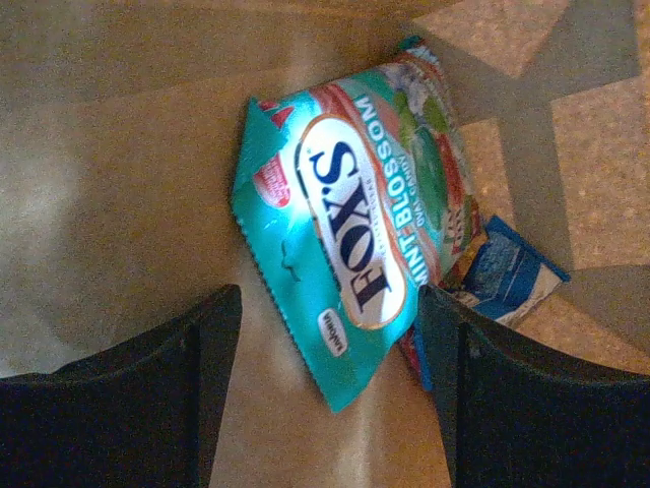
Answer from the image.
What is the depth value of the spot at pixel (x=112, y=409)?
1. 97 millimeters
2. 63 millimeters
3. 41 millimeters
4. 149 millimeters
2
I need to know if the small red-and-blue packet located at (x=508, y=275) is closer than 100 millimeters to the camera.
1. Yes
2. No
2
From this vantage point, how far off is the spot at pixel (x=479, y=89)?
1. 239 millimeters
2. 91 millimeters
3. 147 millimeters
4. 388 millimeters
1
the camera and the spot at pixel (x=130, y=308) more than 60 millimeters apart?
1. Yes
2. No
1
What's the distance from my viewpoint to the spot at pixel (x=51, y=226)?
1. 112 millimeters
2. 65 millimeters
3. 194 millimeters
1
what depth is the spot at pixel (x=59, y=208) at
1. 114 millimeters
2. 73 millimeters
1
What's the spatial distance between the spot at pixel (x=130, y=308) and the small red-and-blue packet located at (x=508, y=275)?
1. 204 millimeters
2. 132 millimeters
1
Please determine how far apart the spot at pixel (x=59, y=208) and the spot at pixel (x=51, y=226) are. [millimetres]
5 millimeters
